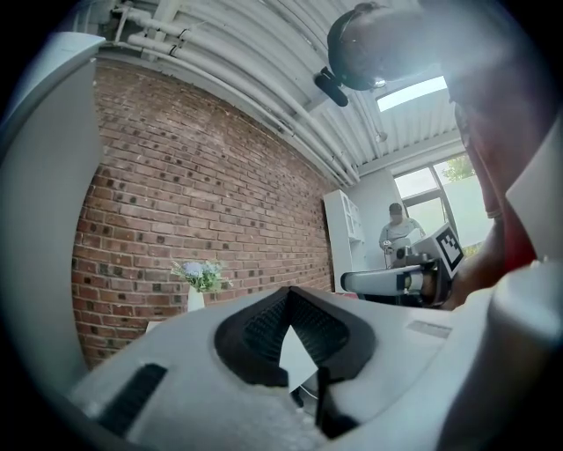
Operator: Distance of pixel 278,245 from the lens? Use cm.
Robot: 111 cm
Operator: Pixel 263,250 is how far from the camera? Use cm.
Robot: 98 cm
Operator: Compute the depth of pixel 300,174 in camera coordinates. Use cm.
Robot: 166 cm
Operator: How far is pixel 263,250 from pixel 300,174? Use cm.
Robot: 114 cm
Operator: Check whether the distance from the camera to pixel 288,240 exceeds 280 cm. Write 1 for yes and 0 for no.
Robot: 0
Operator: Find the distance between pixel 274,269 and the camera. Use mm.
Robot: 1017 mm
